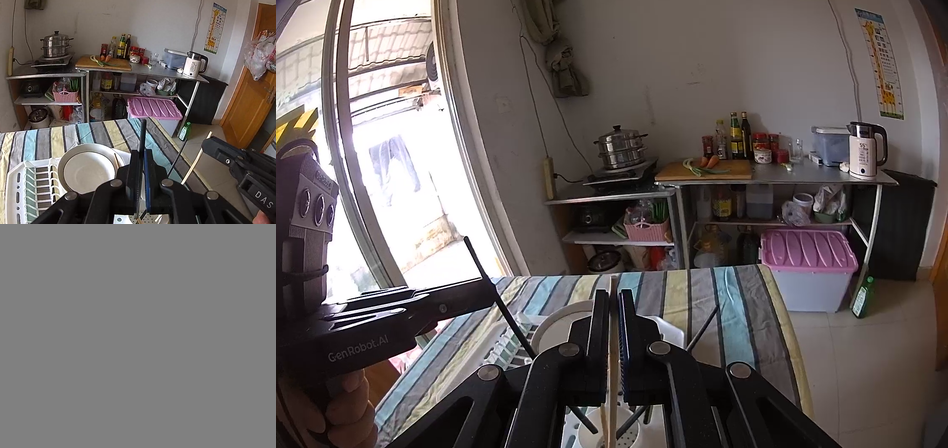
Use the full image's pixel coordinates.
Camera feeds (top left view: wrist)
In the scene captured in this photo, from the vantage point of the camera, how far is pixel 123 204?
0.212ft

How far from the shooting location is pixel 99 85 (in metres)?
1.436

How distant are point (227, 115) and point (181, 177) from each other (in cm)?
193.5

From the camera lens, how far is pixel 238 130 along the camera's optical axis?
58.80 inches

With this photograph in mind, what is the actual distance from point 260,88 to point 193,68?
2.719 feet

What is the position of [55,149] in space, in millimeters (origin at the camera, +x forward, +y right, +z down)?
(400, -262, 116)

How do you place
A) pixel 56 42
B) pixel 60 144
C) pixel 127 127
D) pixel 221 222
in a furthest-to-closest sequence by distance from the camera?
pixel 56 42 > pixel 127 127 > pixel 60 144 > pixel 221 222

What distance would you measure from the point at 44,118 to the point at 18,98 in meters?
0.333

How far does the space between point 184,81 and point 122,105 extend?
75.8 centimetres

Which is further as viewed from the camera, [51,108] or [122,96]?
[122,96]

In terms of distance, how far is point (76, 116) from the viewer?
134.3 cm

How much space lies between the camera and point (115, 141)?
1.593 ft

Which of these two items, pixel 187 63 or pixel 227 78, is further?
pixel 227 78

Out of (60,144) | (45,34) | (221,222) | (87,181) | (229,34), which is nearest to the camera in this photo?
(221,222)

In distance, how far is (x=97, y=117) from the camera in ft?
4.837

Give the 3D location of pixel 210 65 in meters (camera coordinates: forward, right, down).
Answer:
(1.738, 0.966, -0.630)

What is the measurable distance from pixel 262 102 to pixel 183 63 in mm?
950

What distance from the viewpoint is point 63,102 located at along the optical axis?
1.113 metres

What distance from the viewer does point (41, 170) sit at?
320 millimetres

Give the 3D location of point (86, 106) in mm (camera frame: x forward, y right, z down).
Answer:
(1211, -449, -43)

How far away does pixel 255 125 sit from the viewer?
1.154 m

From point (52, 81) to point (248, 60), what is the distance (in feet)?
6.523

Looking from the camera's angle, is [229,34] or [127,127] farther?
[229,34]
